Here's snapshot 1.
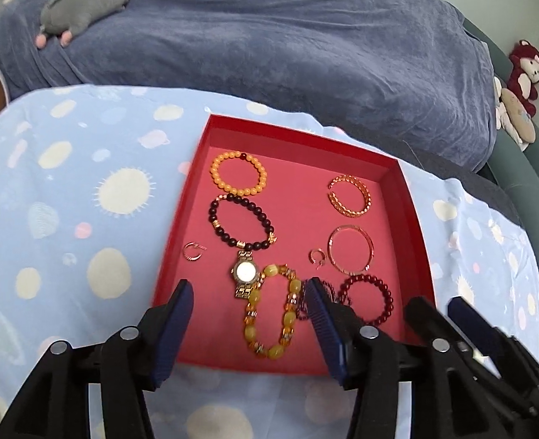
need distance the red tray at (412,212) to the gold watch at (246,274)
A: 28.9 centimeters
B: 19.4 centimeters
B
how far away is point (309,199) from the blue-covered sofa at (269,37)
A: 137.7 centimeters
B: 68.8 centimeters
B
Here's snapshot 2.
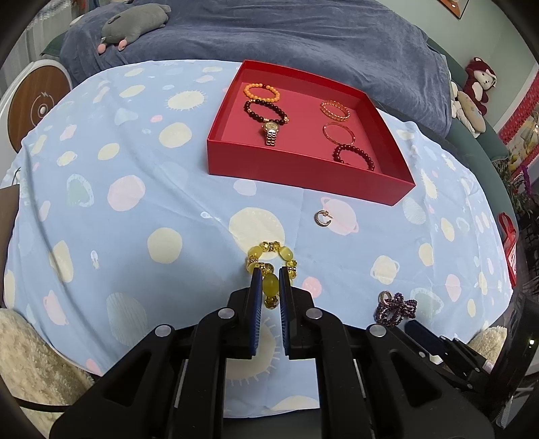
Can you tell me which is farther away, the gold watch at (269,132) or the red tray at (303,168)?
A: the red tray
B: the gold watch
B
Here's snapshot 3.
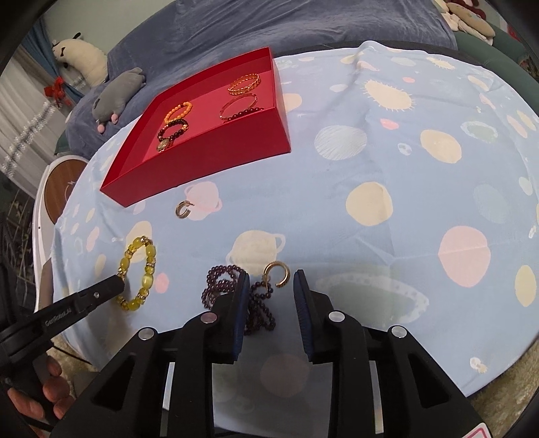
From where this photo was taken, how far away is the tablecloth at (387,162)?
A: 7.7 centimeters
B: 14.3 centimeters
B
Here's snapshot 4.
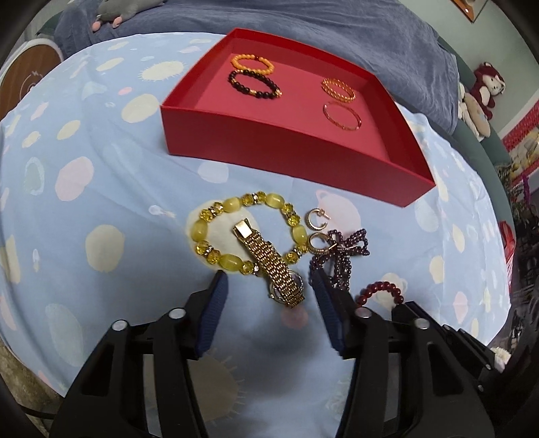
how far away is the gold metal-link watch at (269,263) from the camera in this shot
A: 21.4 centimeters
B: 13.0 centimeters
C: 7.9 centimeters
B
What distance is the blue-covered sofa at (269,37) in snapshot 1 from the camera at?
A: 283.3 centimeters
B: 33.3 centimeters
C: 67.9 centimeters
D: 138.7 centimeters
C
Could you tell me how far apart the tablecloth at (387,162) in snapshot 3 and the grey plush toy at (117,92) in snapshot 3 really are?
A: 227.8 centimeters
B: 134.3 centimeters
B
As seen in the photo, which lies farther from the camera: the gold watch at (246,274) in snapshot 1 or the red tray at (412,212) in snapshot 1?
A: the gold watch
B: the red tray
B
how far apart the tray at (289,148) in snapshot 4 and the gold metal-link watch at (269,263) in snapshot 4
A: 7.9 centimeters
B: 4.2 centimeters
A
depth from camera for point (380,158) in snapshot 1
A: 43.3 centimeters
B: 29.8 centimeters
B
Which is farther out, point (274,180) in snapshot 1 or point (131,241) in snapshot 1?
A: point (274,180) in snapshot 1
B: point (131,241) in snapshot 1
A
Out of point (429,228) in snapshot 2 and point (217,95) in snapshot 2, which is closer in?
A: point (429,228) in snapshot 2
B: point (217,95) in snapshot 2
A
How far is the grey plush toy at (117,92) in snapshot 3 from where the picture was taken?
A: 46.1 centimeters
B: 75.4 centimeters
B
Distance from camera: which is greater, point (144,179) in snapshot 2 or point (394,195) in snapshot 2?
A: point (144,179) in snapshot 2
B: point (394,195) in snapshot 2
B
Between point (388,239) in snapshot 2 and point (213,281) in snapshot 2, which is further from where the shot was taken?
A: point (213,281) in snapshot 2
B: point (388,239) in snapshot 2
B
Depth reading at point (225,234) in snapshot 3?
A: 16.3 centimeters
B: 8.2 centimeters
A
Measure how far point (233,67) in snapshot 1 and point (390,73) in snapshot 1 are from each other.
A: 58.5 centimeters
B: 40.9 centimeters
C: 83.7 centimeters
A
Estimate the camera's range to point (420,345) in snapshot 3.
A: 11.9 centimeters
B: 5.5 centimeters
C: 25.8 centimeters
B
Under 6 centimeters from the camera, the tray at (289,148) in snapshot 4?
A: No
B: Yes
A
